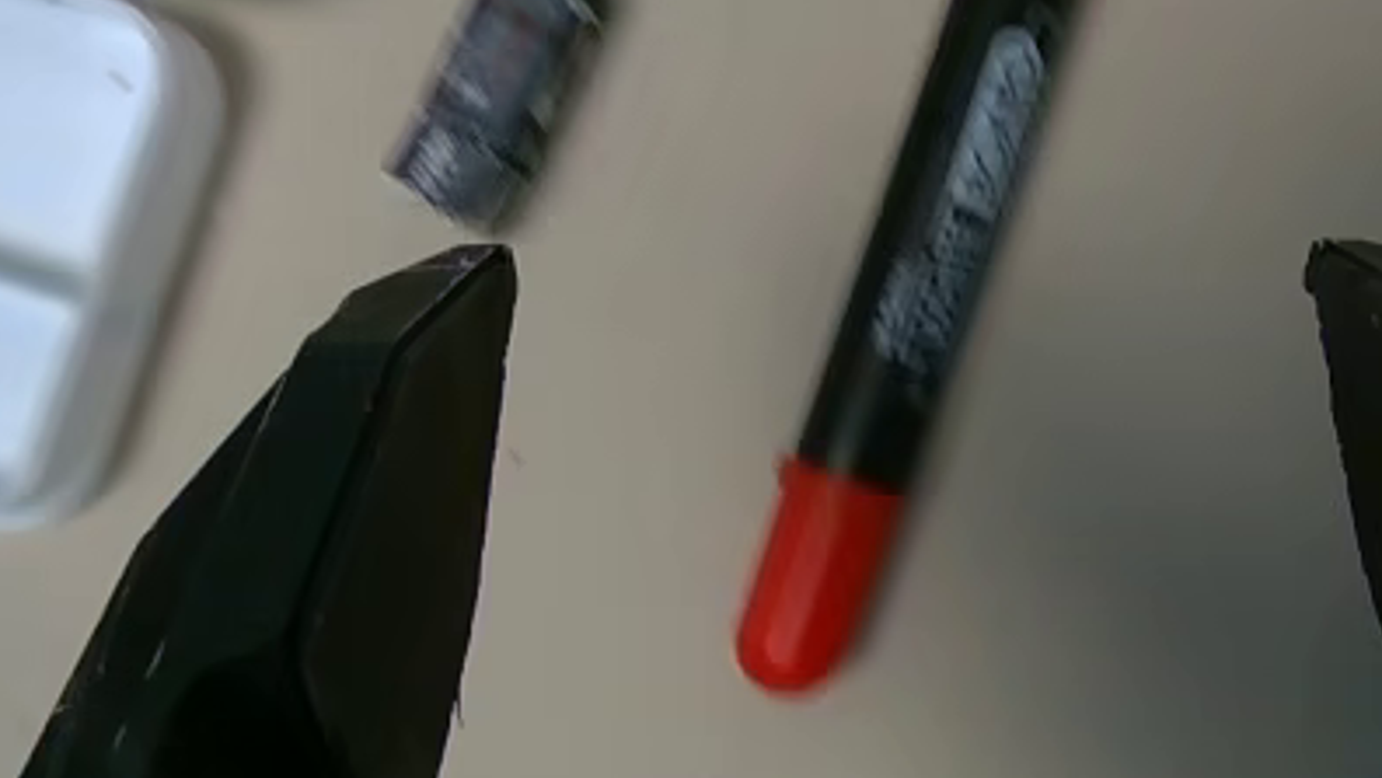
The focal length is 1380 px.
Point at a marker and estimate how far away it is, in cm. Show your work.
Pixel: (912, 291)
Endpoints: (857, 271), (975, 313)
Span in the image = sqrt((975 - 857)**2 + (313 - 271)**2) = 125 px
True span ~ 1.9 cm
Depth = focal length * true span / span in the image = 1380 * 1.9 / 125 = 21.0 cm
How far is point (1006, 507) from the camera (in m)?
0.204
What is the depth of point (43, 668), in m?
0.215
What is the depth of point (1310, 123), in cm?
20.8
